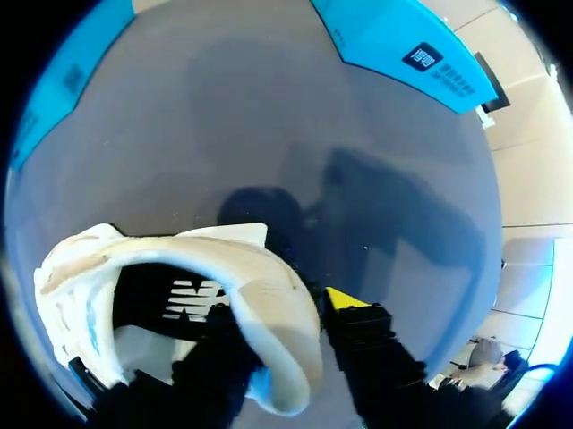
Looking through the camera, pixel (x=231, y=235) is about 11.5cm away.
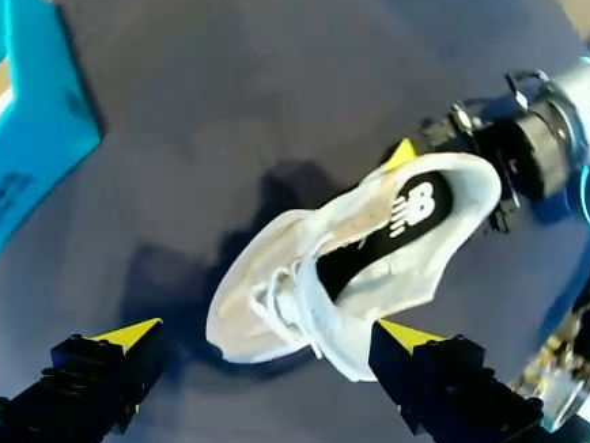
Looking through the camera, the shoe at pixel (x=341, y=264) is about 26.2cm away.
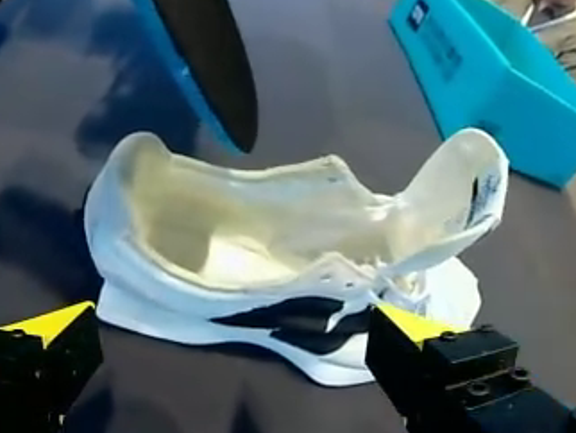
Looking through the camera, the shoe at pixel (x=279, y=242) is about 23.3cm away.
